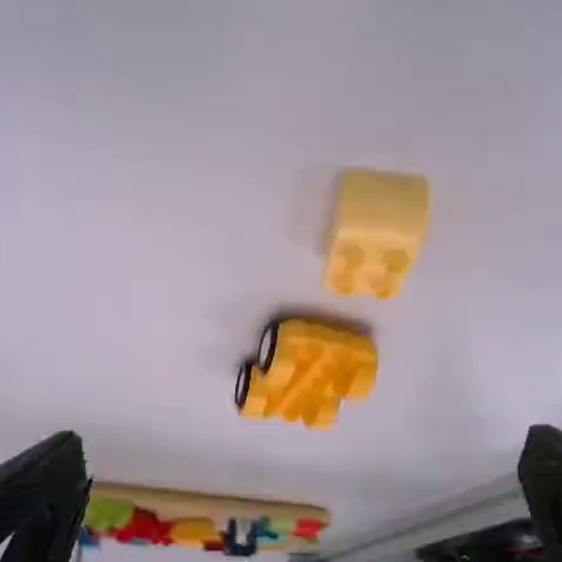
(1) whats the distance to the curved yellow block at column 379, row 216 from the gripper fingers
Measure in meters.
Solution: 0.100
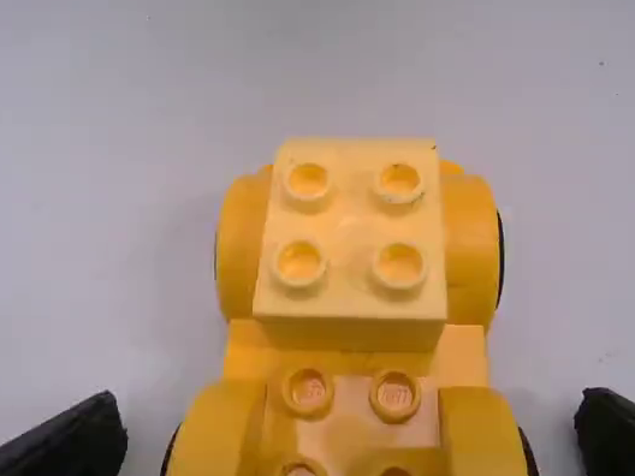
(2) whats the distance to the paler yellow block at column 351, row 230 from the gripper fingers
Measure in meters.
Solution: 0.039
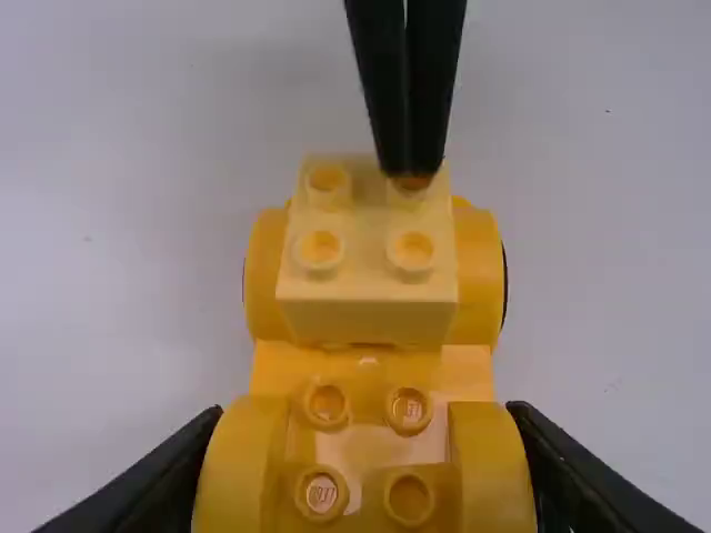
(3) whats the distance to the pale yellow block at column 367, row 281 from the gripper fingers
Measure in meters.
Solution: 0.036
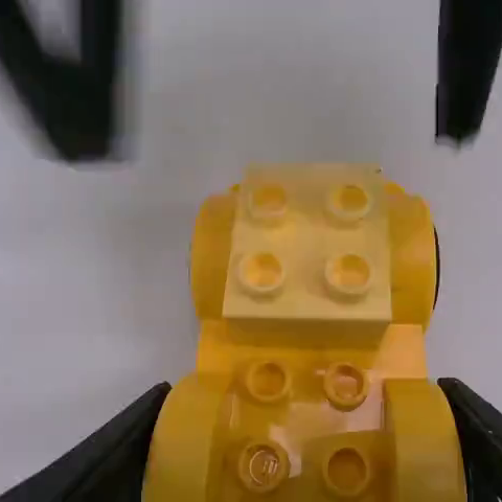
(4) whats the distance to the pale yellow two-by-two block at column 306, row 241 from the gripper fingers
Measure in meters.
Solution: 0.039
